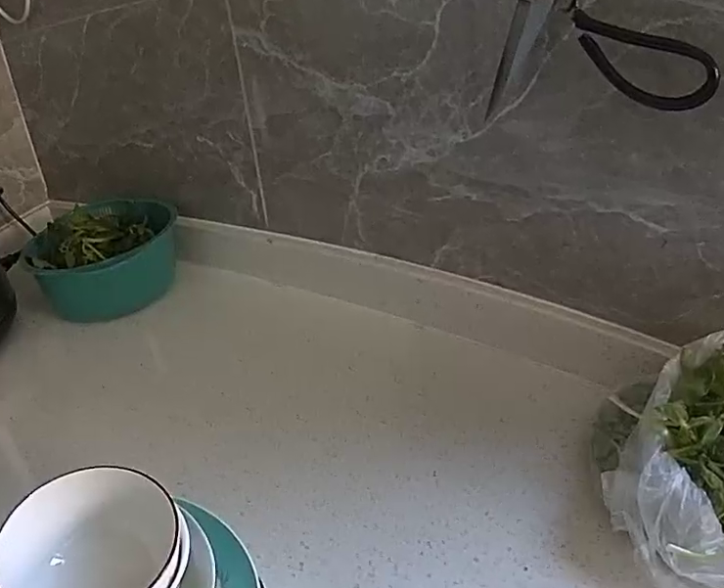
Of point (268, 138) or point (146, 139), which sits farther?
point (146, 139)

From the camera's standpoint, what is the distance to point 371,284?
2.069 feet

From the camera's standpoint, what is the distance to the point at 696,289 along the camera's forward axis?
45.6 centimetres

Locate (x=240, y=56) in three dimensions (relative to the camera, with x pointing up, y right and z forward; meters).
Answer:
(0.252, -0.113, 0.583)

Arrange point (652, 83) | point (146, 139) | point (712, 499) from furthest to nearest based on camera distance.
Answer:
point (146, 139), point (652, 83), point (712, 499)

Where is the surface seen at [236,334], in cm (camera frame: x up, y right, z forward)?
(-4.1, -13.2, 62.0)

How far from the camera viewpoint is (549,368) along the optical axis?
55.5 centimetres

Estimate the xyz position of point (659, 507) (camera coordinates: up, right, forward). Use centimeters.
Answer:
(-12.4, 20.1, 34.1)

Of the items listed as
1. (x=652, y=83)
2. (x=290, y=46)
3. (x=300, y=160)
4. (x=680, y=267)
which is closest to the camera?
(x=652, y=83)

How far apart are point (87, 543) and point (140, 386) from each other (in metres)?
0.258

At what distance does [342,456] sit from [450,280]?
0.695 ft

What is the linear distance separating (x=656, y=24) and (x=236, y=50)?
0.399 meters

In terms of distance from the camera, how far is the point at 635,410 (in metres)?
0.415

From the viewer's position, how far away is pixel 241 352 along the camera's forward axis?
592 mm

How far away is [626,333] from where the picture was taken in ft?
1.662

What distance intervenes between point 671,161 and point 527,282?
184 millimetres

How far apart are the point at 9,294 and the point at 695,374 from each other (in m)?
0.724

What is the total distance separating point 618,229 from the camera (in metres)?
0.474

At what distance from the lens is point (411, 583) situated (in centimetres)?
36.3

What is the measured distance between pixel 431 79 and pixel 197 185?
0.341m

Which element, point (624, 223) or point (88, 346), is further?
point (88, 346)

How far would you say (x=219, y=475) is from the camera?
1.470 ft

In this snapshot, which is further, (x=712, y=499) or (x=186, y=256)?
(x=186, y=256)
